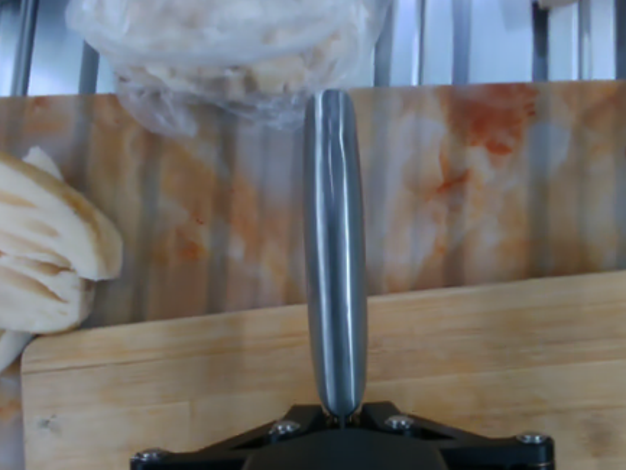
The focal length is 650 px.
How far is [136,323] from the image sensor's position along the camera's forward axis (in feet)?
1.071

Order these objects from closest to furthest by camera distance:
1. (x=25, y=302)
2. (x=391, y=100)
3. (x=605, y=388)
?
1. (x=605, y=388)
2. (x=25, y=302)
3. (x=391, y=100)

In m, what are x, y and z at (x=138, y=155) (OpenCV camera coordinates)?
(-0.094, -0.043, 0.358)

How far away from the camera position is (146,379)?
0.319 metres

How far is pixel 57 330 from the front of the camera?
324 mm

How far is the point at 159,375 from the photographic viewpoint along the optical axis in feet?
1.045

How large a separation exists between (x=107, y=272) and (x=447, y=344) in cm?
17.1

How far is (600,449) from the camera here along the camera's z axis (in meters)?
0.280

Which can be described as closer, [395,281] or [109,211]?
[395,281]

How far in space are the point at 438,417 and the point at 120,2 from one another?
23.9 centimetres

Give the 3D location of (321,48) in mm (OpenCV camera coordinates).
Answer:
(4, -91, 320)

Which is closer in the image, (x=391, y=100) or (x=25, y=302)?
(x=25, y=302)

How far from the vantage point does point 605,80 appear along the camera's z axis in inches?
12.63

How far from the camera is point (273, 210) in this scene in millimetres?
341

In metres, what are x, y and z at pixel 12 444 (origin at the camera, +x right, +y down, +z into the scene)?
(-0.154, 0.108, 0.345)

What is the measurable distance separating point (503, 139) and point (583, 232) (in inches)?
2.36

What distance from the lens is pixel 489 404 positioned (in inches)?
11.45

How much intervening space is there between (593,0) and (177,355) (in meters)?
0.274

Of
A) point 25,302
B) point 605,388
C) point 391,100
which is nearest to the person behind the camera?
point 605,388

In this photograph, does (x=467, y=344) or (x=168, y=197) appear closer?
(x=467, y=344)

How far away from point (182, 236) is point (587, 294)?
0.203 metres

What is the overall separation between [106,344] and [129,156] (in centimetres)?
10.1

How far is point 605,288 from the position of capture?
0.949 ft
